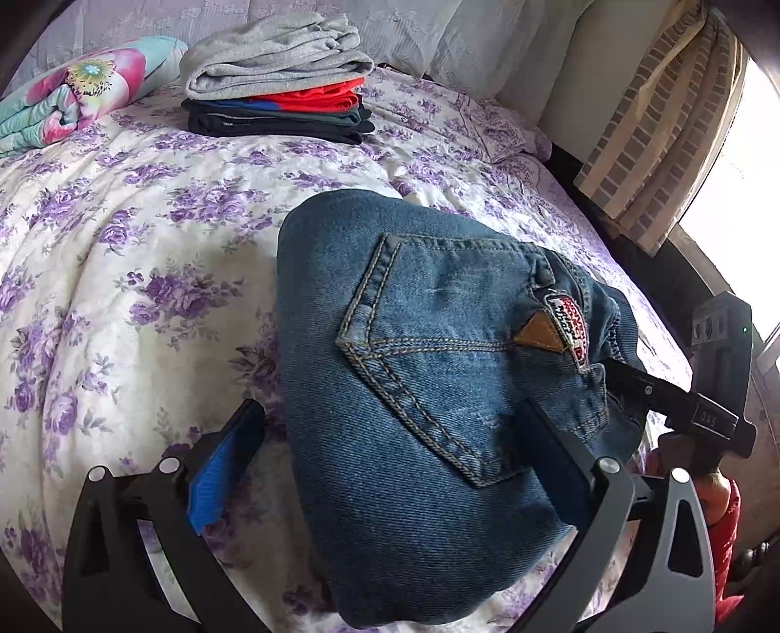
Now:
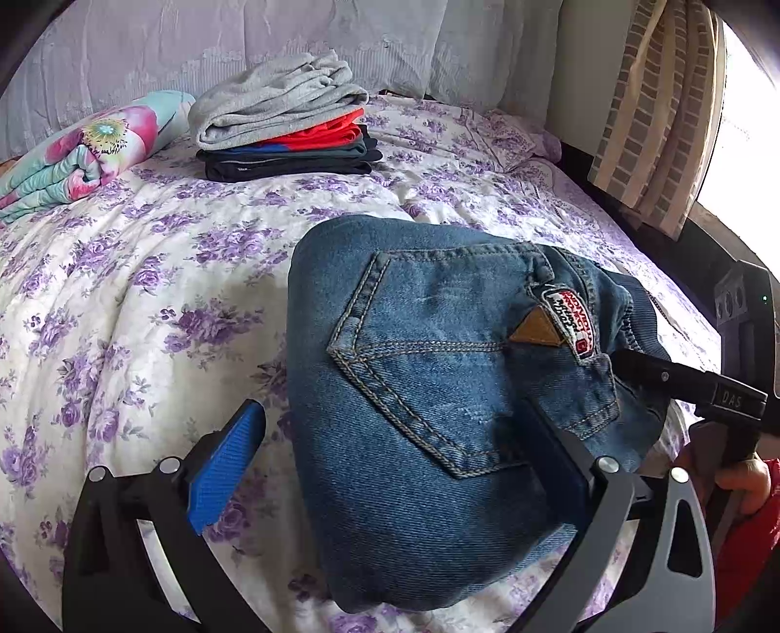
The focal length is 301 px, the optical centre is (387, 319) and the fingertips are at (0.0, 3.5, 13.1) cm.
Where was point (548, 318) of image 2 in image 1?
[552, 323]
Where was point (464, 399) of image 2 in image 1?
[476, 402]
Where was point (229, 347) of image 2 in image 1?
[204, 323]
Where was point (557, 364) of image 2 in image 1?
[560, 371]
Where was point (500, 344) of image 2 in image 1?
[504, 344]
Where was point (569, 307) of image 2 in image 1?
[568, 314]
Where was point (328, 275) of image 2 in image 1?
[333, 253]
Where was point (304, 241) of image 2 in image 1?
[301, 210]
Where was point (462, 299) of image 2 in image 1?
[470, 294]
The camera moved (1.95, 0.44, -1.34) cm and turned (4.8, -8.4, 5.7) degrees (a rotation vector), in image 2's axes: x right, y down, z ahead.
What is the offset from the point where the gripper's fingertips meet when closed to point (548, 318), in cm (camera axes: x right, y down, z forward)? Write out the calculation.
In image 1: (552, 323)
Lens distortion: large, but it mostly cancels out here
Without the rotation = (552, 323) rotated by (-4.8, 8.4, -5.7) degrees = (616, 329)
Parallax in x = 616 - 548 = 68 px
Pixels from centre = 616 - 387 = 229 px
Depth = (focal length * move right - pixels from centre * move ahead) / parallax = (301 * 1.95 - 229 * (-1.34)) / 68 = (586.95 - (-306.86)) / 68 = 893.81 / 68 = 13.1 cm
Right of the camera: about 7.8 cm
Down from the camera: about 0.0 cm
Offset = (right, down, depth) - fingertips = (7.8, 0.0, 13.1) - (0.0, 3.5, 13.1) = (7.8, -3.5, 0.0) cm
If I closed now, would that point be between the fingertips? no
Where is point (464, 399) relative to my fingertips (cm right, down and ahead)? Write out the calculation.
In image 1: (476, 402)
Lens distortion: small
Without the rotation = (476, 402) rotated by (-4.8, 8.4, -5.7) degrees = (540, 423)
Parallax in x = 540 - 464 = 76 px
Pixels from centre = 540 - 387 = 153 px
Depth = (focal length * move right - pixels from centre * move ahead) / parallax = (301 * 1.95 - 153 * (-1.34)) / 76 = (586.95 - (-205.02)) / 76 = 791.97 / 76 = 10.4 cm
Right of the camera: about 2.8 cm
Down from the camera: about 2.9 cm
Offset = (right, down, depth) - fingertips = (2.8, 2.9, 10.4) - (0.0, 3.5, 13.1) = (2.8, -0.6, -2.7) cm
If I closed now, would that point be between the fingertips? maybe
